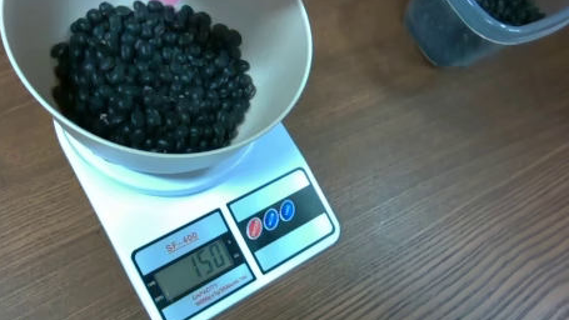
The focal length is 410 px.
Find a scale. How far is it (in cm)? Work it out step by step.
Position in the image: (213, 228)
Edges: (108, 234), (290, 137)
Size in pixels = √((290 - 108)² + (234 - 137)²) = 206 px
Real size ≈ 14.9 cm
Distance from the camera = focal length × real size / size in pixels = 410 × 14.9 / 206 = 29.7 cm
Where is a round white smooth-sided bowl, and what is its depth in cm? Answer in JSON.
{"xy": [260, 10], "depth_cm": 27.1}
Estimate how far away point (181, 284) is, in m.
0.262
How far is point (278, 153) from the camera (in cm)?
30.1
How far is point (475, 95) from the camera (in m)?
0.393
